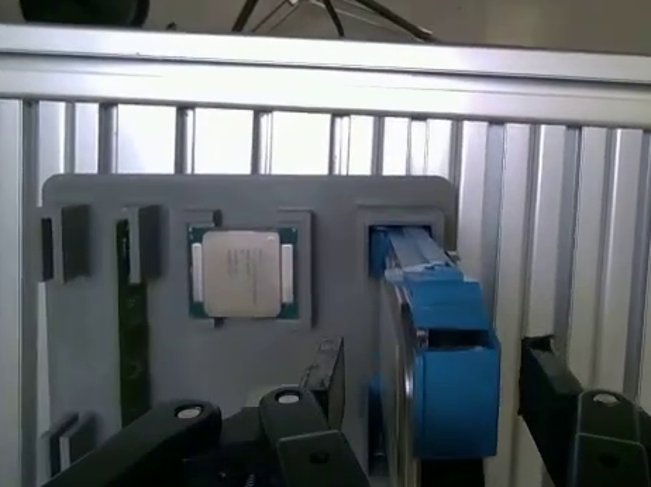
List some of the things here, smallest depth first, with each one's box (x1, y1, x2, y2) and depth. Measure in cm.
- black rectangular object: [300, 338, 345, 429], 12.9 cm
- green RAM stick: [116, 220, 151, 428], 26.9 cm
- gray plastic board: [41, 175, 457, 462], 28.3 cm

